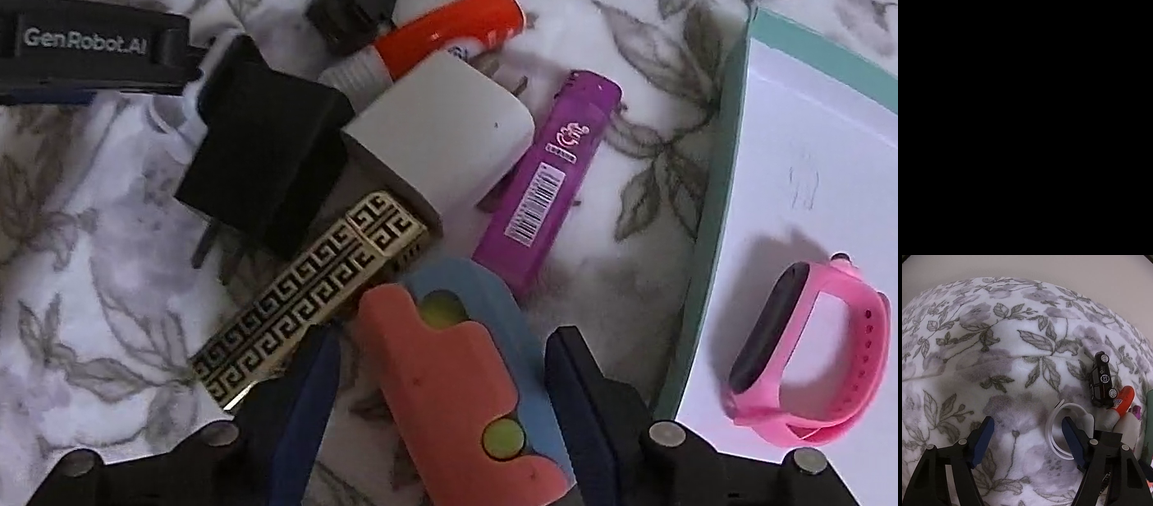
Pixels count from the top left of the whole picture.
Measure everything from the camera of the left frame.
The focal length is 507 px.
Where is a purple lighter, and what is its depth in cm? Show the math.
Location: (553, 176)
Edge pixels: (516, 165), (575, 195)
Size in pixels = √((575 − 516)² + (195 − 165)²) = 66 px
Real size ≈ 2.0 cm
Depth = focal length × real size ÷ size in pixels = 507 × 2.0 ÷ 66 = 15.4 cm
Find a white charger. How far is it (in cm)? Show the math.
Location: (445, 143)
Edge pixels: (395, 83), (500, 178)
Size in pixels = √((500 − 395)² + (178 − 83)²) = 142 px
Real size ≈ 4.2 cm
Depth = focal length × real size ÷ size in pixels = 507 × 4.2 ÷ 142 = 15.0 cm
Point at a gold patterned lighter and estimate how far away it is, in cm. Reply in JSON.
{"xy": [306, 308], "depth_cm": 13.4}
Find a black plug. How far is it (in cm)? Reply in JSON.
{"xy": [256, 151], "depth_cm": 14.1}
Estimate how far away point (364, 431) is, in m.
0.132
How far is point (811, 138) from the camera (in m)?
0.153
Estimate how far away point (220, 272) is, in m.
0.155
